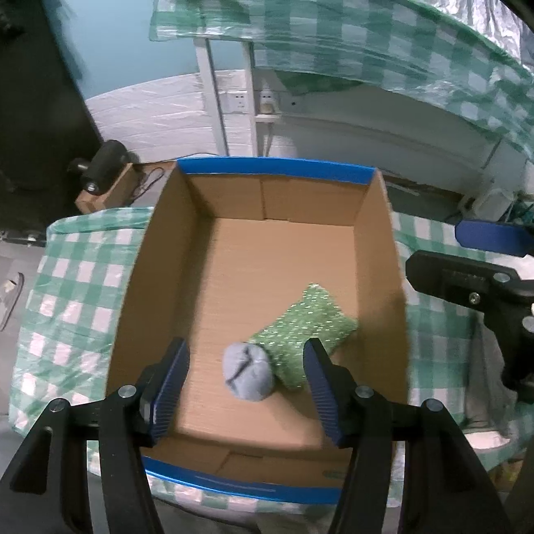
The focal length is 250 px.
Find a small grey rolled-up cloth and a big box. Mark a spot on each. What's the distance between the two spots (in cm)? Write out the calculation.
Small grey rolled-up cloth: pixel (248, 371), depth ≈ 22.6 cm
Big box: pixel (163, 263), depth ≈ 25.8 cm
Gap across the image ≈ 13.7 cm
Depth gap = 25.8 − 22.6 = 3.2 cm
Distance = √(gap across the image² + depth gap²) = √(13.7² + 3.2²) = 14.1 cm
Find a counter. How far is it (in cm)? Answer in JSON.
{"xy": [69, 296], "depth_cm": 33.2}
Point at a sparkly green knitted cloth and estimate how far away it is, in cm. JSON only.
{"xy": [301, 324], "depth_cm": 26.4}
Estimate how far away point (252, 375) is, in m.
0.224
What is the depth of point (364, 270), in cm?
26.4
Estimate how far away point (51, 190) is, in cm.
67.3
